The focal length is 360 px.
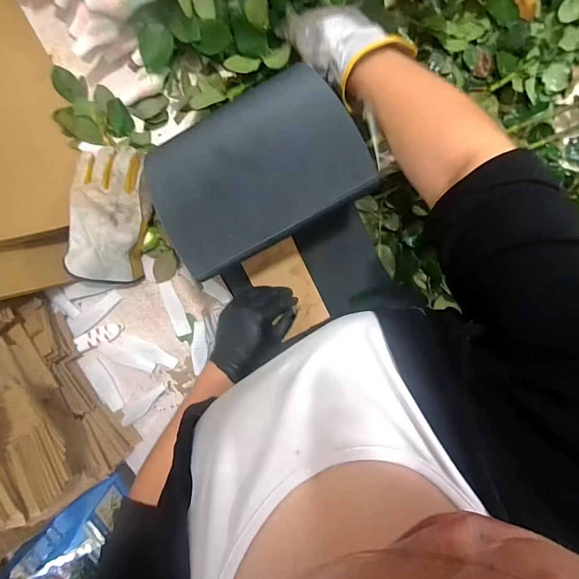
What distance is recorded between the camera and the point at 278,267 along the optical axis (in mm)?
507

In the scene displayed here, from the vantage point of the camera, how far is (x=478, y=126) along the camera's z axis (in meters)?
0.306

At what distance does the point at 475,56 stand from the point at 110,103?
546 mm

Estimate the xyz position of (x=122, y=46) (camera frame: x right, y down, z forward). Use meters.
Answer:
(-0.239, -0.349, 0.513)

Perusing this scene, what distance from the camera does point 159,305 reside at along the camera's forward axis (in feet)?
1.873

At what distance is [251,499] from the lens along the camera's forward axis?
0.776 feet

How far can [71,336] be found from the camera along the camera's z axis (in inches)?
22.14

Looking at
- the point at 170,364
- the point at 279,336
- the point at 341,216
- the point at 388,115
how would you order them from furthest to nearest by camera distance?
the point at 170,364
the point at 341,216
the point at 279,336
the point at 388,115

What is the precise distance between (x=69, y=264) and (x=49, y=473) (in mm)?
257

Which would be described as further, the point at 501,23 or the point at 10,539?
the point at 501,23

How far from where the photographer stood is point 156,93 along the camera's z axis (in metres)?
0.533

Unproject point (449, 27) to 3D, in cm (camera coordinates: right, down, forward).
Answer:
(22.8, -37.2, 50.7)

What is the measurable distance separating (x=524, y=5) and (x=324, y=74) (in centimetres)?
36.1

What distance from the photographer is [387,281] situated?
1.675ft

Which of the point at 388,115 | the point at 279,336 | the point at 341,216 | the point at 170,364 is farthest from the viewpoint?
the point at 170,364

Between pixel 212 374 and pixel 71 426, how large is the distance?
0.742ft

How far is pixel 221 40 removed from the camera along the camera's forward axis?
1.612 feet

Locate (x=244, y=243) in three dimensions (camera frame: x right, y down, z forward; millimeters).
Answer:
(-46, -47, 363)

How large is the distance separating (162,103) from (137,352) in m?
0.384

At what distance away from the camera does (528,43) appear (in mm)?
530

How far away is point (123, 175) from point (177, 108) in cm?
13.9

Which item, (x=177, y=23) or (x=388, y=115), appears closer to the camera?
(x=388, y=115)
